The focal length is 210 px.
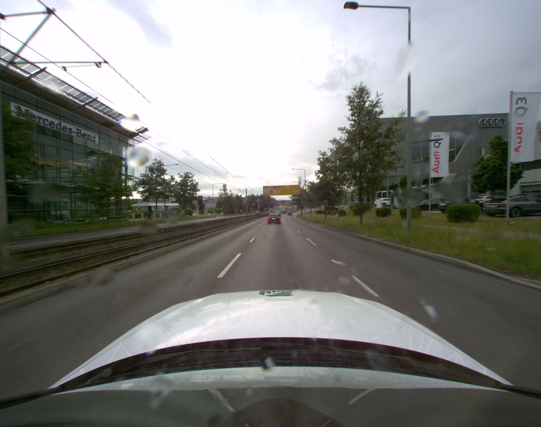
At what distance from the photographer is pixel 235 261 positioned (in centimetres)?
659

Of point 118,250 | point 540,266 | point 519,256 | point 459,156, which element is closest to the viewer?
point 540,266

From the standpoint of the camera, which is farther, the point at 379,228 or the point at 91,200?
the point at 91,200

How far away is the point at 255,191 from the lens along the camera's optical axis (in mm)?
56371

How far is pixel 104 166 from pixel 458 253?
34.5m

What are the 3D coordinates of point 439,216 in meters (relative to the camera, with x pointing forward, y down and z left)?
(19.17, 0.27, -15.91)

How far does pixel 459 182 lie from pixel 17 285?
62.5 metres

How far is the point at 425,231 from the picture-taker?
9.97 m

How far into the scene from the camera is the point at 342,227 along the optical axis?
1721 cm

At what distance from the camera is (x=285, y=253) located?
306 inches

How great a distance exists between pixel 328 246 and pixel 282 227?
11.9 metres

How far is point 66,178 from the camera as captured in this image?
82.1 feet

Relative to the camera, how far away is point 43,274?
6016 mm

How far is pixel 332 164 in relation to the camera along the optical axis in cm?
1526

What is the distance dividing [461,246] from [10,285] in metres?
12.8

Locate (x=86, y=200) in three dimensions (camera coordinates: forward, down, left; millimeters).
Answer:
(25877, -1619, 22783)

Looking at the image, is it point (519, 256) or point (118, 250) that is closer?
point (519, 256)

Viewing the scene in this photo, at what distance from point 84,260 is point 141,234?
912cm

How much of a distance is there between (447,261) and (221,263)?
6755 millimetres

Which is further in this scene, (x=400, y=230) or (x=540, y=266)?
(x=400, y=230)

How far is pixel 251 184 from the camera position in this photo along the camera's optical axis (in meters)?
55.9

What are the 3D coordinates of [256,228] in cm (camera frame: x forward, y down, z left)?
(2044, 147, 135)

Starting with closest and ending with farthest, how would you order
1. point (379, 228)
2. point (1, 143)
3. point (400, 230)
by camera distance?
point (1, 143), point (400, 230), point (379, 228)
